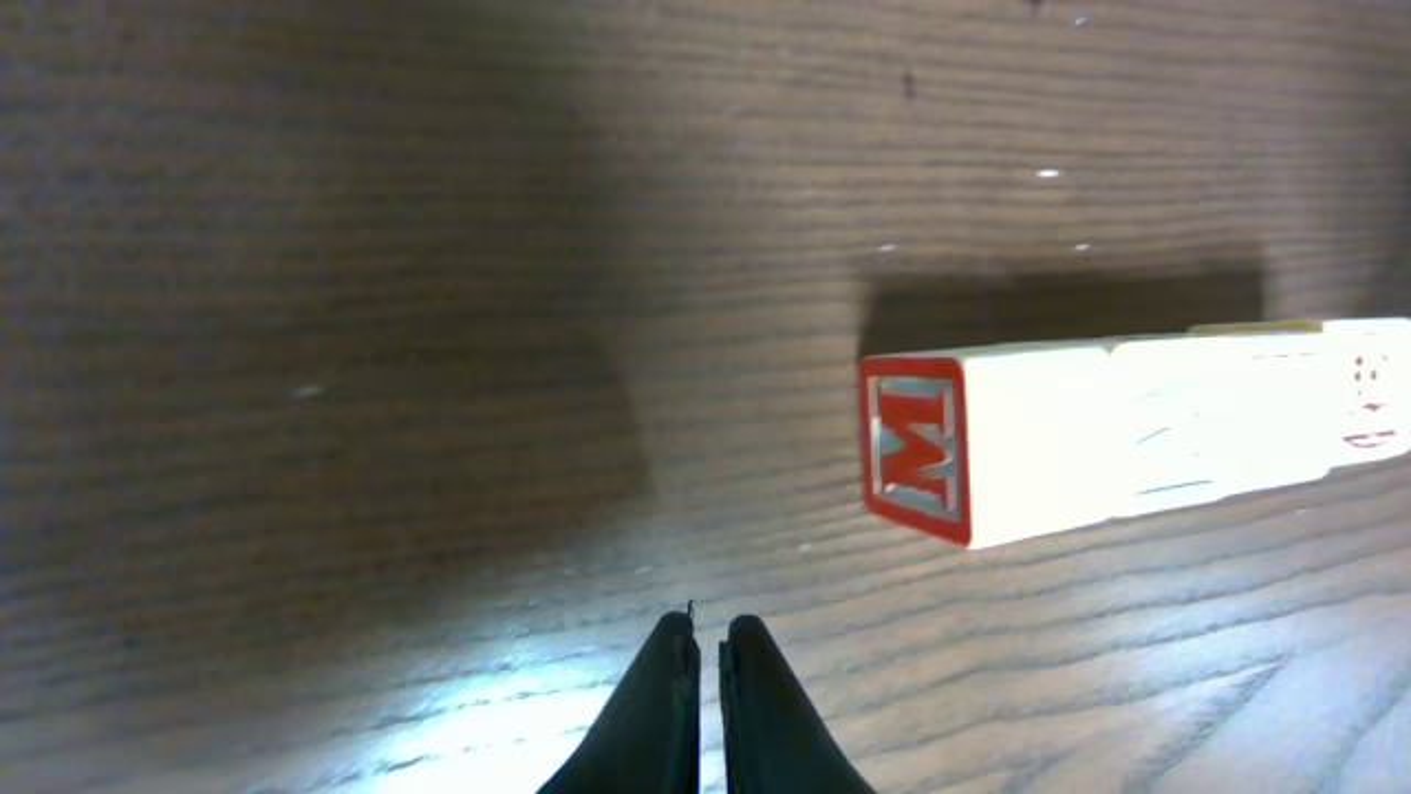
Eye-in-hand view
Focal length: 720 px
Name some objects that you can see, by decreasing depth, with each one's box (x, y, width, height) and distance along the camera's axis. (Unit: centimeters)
- white letter block: [1111, 333, 223, 183]; 12.7 cm
- white letter block: [860, 342, 256, 205]; 11.0 cm

